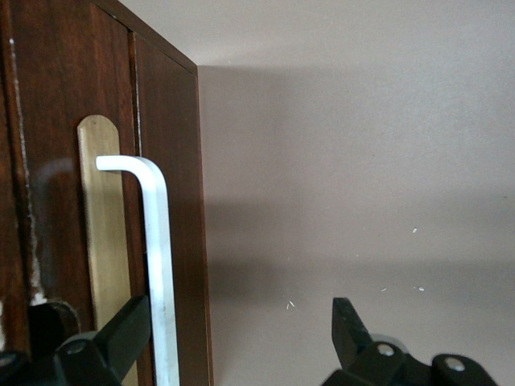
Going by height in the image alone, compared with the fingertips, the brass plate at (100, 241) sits higher.
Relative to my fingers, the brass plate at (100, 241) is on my left.
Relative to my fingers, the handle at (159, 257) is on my left.
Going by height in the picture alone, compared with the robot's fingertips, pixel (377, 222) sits higher.
